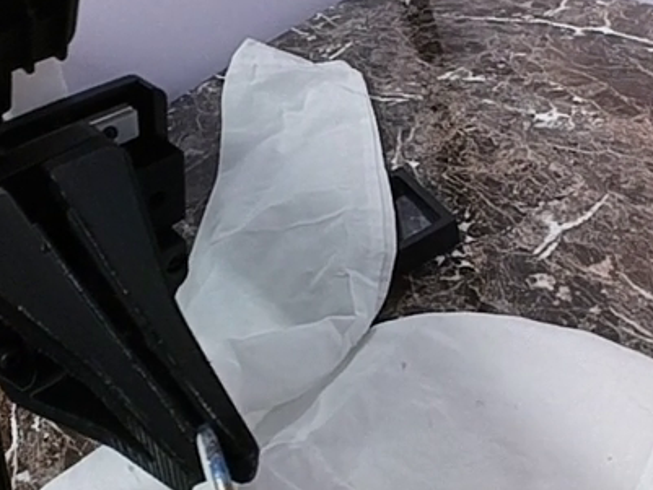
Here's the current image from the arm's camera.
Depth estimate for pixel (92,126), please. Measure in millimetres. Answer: 129
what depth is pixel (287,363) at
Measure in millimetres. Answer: 287
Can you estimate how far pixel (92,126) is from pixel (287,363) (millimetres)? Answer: 187
